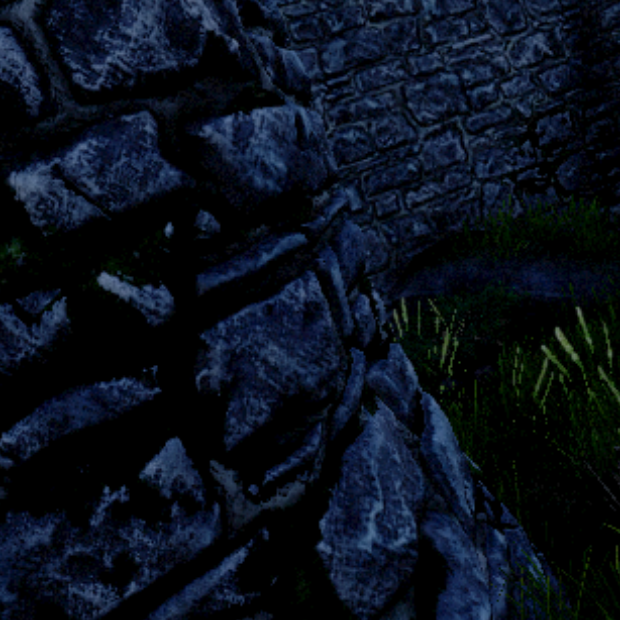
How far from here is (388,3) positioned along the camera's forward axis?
11171mm

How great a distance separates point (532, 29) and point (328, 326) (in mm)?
11626

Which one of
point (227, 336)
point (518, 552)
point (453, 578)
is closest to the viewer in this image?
point (227, 336)

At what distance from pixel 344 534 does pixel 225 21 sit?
196 centimetres

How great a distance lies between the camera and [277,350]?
2.22m

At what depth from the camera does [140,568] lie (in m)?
1.85

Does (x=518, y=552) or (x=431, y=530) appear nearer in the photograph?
(x=431, y=530)

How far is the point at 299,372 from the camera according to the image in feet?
7.41

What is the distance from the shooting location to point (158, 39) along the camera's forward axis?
2.07 metres

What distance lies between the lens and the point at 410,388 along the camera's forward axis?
374 cm

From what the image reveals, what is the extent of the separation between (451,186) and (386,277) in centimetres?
203

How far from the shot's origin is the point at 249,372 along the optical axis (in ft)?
7.06

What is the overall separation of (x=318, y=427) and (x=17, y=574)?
1088 mm

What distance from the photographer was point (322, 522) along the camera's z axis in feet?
7.29

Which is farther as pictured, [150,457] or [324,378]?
[324,378]

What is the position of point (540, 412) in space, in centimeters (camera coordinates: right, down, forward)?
(205, 94, 614)

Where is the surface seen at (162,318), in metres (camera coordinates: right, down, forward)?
(-0.47, 0.03, 1.99)

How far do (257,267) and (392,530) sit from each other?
109cm

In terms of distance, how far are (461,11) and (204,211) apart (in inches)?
437

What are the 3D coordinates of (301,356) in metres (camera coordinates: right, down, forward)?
(-0.04, 0.17, 2.30)

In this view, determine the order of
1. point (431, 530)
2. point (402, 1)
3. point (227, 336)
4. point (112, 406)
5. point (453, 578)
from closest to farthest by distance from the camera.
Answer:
1. point (112, 406)
2. point (227, 336)
3. point (453, 578)
4. point (431, 530)
5. point (402, 1)

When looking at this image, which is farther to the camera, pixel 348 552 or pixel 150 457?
pixel 348 552

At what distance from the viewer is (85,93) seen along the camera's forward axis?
191 centimetres
